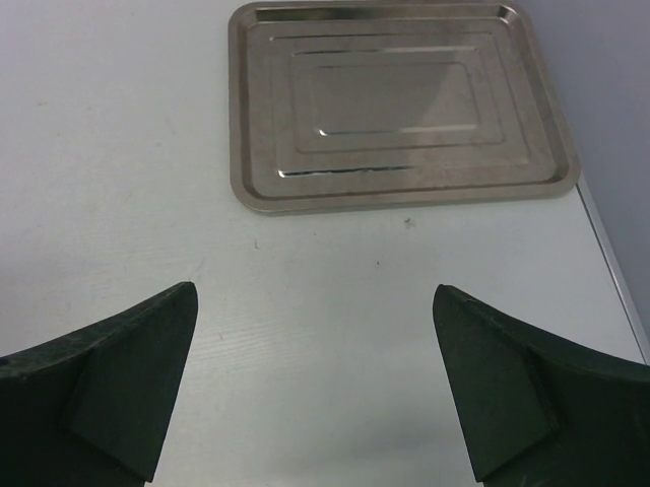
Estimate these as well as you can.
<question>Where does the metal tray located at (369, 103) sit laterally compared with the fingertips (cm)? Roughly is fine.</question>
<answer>right by 5</answer>
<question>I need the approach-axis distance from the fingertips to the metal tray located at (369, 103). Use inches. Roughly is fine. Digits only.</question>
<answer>12</answer>
